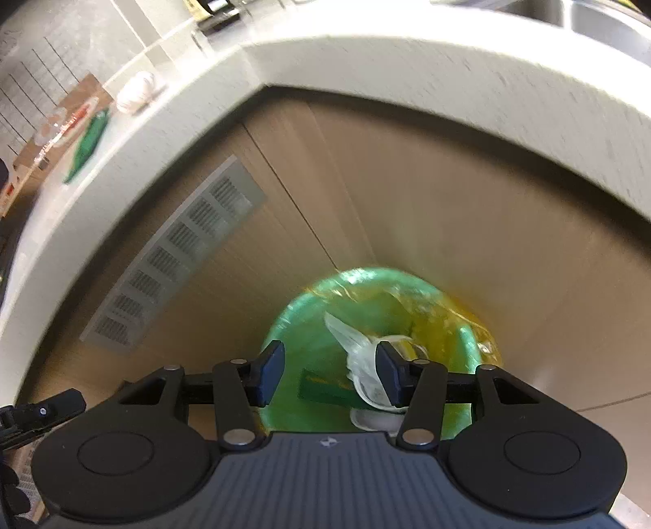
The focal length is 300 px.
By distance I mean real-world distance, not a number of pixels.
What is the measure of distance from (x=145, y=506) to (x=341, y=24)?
0.929 ft

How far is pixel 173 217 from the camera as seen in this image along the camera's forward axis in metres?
0.31

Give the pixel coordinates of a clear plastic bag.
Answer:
(362, 358)

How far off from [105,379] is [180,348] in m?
0.14

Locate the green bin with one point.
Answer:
[309,326]

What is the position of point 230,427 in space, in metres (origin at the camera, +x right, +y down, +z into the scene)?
(-0.022, 0.033, 0.059)

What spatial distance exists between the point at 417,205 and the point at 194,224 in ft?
0.83

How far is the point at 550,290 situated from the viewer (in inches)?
8.56

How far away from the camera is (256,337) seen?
1.717ft

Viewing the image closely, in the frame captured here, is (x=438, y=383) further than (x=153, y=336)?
No

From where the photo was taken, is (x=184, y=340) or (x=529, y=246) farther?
(x=184, y=340)

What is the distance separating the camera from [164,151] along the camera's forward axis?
0.792 feet

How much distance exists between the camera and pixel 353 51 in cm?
15.9

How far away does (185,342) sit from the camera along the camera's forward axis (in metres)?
0.42

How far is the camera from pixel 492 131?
0.457ft

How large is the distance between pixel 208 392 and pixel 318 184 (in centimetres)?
35.9

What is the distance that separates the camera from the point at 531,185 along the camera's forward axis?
0.16 m

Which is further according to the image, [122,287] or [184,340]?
[184,340]

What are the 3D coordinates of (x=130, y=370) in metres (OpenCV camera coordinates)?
(-0.298, 0.142, 0.371)
